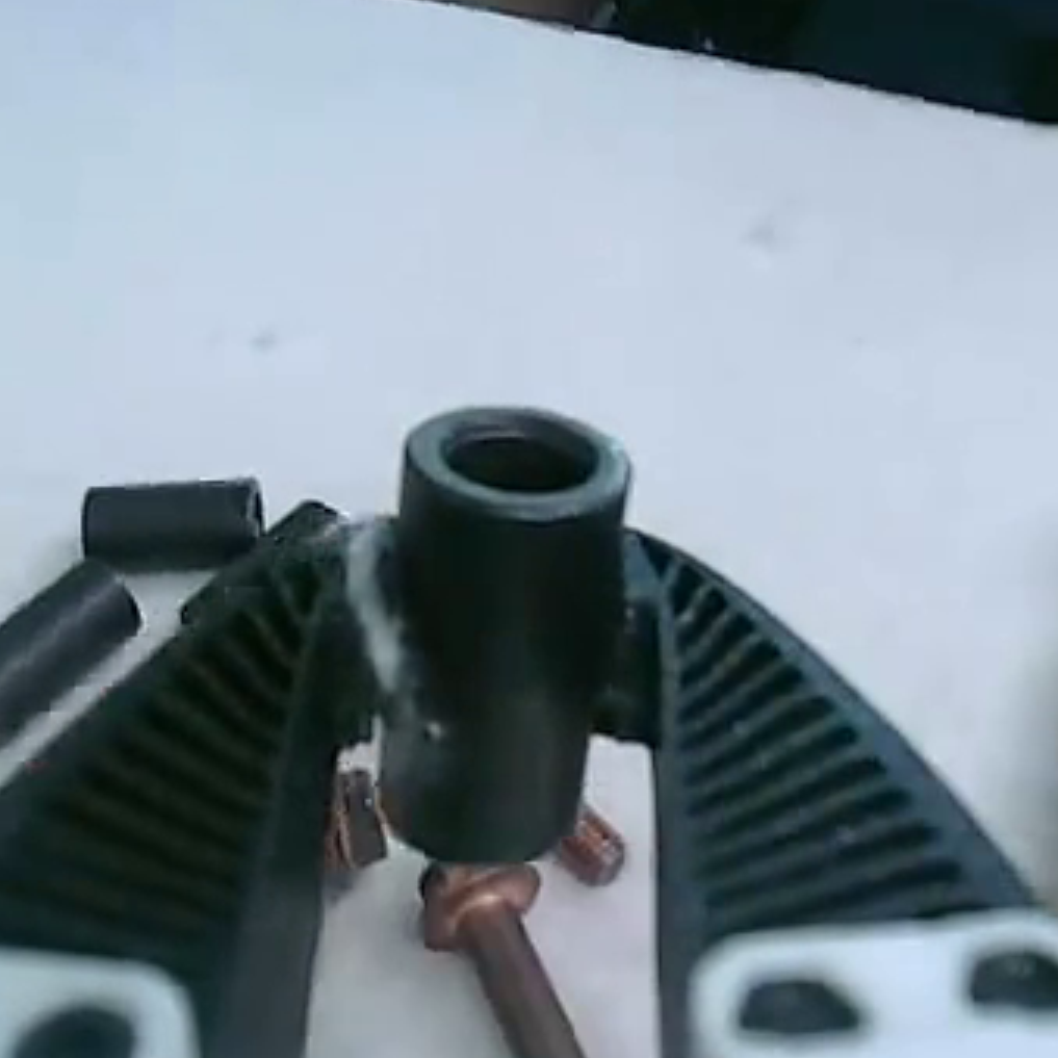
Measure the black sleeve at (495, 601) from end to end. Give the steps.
Real size ~ 4.2 cm
Edges: (483, 864), (504, 409)
Apparent size = sqrt((504 - 483)**2 + (864 - 409)**2) = 455 px
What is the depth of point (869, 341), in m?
0.353
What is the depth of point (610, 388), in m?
0.334
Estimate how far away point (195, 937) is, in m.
0.084
